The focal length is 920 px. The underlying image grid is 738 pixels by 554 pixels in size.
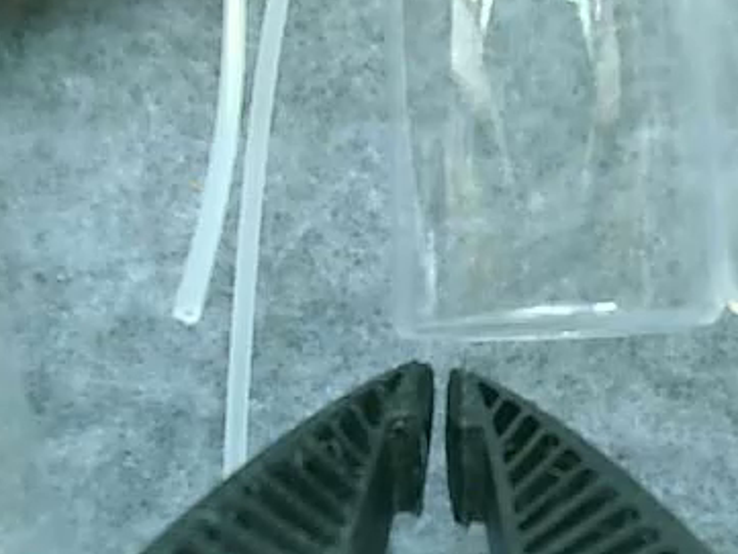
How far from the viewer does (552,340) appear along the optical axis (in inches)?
5.36

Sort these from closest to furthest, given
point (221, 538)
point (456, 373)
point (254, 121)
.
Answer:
point (221, 538)
point (456, 373)
point (254, 121)

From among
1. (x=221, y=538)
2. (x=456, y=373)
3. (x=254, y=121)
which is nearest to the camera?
(x=221, y=538)

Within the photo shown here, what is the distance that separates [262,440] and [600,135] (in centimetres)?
6.8

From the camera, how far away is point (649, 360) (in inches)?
5.25

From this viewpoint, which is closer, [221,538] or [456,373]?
[221,538]

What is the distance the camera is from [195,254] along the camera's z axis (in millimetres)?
146

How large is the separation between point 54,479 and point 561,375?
0.250ft

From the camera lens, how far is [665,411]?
0.435ft

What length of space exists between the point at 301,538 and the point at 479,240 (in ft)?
0.190

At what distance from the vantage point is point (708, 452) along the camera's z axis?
0.430 feet

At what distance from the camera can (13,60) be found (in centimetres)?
15.4

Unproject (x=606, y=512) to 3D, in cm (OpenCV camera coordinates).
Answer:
(2.5, 2.5, 9.6)

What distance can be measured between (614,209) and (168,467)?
7.6cm

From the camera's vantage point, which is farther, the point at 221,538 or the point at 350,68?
the point at 350,68

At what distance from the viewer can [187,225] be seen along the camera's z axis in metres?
0.147

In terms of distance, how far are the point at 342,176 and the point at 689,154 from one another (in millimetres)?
54

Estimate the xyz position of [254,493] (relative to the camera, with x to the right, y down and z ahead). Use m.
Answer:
(-0.012, 0.023, 0.102)

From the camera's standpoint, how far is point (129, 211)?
14.8 cm

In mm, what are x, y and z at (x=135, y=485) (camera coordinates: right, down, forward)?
(-34, 30, 144)

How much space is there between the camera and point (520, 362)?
0.448 ft

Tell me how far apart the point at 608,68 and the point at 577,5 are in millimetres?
11
